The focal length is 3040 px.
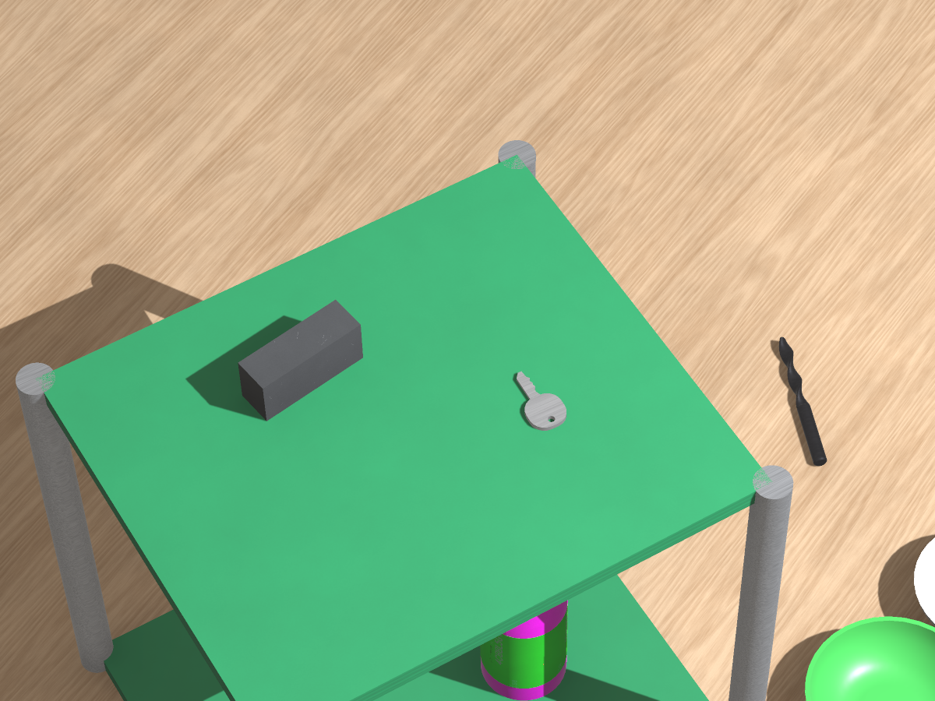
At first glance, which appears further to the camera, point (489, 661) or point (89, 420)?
point (489, 661)

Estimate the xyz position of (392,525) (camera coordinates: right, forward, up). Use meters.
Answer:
(-0.040, 1.605, -0.092)

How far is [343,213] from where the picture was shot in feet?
6.942

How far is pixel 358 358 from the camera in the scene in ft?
5.469

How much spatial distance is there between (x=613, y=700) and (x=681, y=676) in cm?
4.6

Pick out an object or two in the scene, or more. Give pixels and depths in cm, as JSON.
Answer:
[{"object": "key", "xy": [541, 406], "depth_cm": 164.5}]

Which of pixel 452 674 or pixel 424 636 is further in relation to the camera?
pixel 452 674

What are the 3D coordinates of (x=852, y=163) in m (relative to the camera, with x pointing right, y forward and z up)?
(0.270, 2.135, 0.132)

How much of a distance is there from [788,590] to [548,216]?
0.345m

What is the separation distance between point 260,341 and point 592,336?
0.601 ft

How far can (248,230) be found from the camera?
2108 millimetres

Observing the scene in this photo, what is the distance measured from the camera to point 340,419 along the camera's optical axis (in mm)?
1645

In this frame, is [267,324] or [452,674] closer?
[267,324]

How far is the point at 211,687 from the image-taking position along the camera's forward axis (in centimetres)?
188.1

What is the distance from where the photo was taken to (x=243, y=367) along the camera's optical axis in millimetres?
1629

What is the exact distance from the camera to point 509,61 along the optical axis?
2196mm

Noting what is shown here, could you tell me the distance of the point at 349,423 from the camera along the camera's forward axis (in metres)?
1.644

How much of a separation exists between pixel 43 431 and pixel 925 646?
57.2cm
